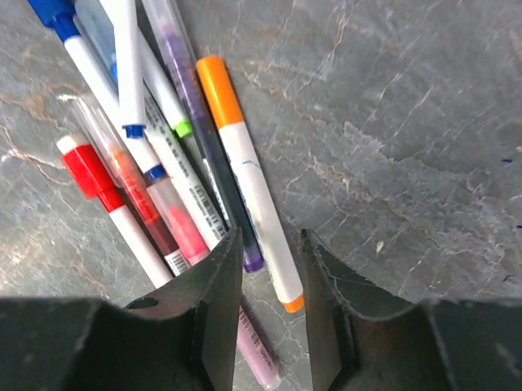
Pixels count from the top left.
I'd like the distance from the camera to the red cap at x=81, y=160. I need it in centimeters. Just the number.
16.2
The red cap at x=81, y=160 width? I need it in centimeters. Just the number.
1.4
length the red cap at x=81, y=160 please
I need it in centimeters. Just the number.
4.0
